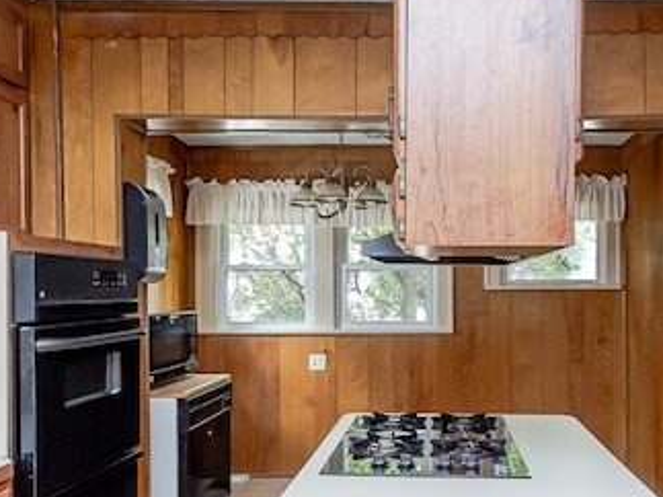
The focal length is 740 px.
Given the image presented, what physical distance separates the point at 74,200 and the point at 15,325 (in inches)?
35.1

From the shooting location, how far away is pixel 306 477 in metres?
1.92

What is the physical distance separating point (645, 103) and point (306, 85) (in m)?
1.26

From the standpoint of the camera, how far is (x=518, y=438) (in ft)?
7.76

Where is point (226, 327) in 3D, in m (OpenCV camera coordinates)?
(-0.69, 0.55, 5.16)

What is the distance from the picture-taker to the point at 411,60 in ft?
4.97

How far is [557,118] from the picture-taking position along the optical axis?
1.46 meters

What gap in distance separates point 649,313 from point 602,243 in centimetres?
78

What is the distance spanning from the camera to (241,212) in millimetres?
5046

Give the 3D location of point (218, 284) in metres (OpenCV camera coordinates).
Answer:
(-0.75, 0.25, 5.19)

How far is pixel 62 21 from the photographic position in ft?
9.82

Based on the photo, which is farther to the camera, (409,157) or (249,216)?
(249,216)

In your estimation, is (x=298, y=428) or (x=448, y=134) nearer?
(x=448, y=134)

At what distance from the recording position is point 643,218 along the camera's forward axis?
4.30 m

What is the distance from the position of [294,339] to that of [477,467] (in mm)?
3160

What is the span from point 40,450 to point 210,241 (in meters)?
3.14

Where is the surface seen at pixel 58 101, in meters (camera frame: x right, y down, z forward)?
(-0.98, -0.53, 2.96)

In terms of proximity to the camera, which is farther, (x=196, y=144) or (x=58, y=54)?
(x=196, y=144)

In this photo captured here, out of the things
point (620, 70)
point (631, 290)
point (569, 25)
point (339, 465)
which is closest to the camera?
point (569, 25)

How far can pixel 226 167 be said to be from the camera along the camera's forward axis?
5.21 meters

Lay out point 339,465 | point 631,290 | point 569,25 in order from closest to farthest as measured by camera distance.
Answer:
1. point 569,25
2. point 339,465
3. point 631,290

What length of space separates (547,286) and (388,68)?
2.49 meters

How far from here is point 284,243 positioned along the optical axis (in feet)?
17.0
